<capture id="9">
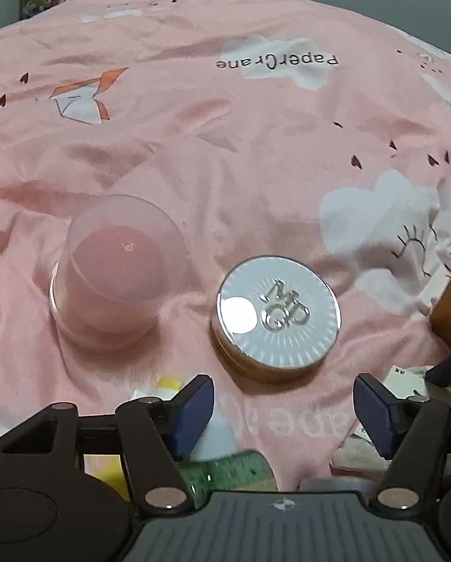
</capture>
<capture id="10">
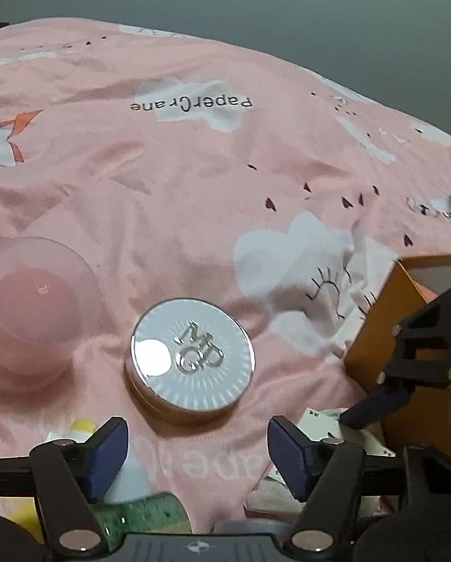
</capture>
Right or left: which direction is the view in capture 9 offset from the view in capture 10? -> left
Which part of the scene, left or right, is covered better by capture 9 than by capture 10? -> left
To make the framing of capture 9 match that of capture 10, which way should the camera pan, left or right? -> right
